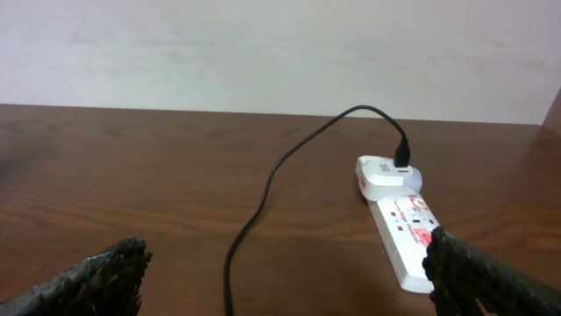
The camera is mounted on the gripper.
- How far forward of the tool tip is the black plug, along the tool axis, in millimeters? Answer in JSON.
- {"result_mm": 235}
- In this picture, the black plug is left of the gripper or right? Answer in JSON.
- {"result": "right"}
- Are my finger tips less than 200 millimeters off from the white adapter at (x=390, y=184)? Answer in JSON.
- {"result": false}
